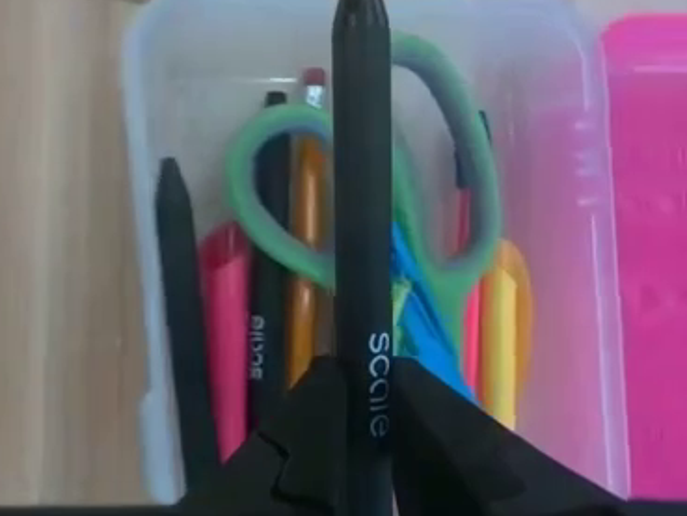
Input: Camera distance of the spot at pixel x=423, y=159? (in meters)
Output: The depth is 0.186 meters.
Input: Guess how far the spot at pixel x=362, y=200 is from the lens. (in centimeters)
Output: It's 9.8 centimeters away.
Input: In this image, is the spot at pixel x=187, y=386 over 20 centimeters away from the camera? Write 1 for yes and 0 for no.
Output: 0
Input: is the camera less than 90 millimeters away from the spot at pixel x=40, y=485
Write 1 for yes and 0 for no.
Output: 0
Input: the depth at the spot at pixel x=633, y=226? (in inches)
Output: Looks like 8.8 inches.
